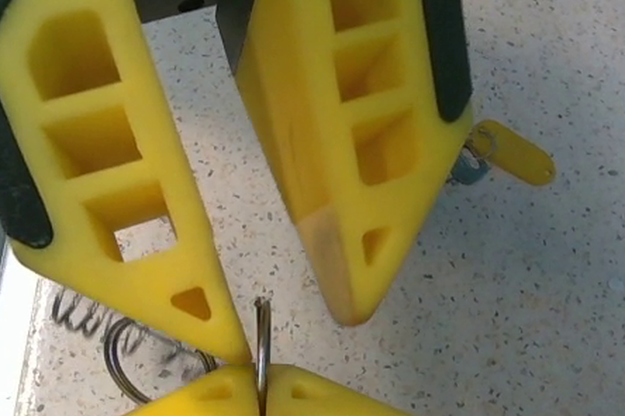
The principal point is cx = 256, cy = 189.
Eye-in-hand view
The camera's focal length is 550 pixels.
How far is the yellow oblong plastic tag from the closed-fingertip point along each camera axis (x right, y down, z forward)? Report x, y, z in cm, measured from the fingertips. (12.7, -6.0, 20.3)
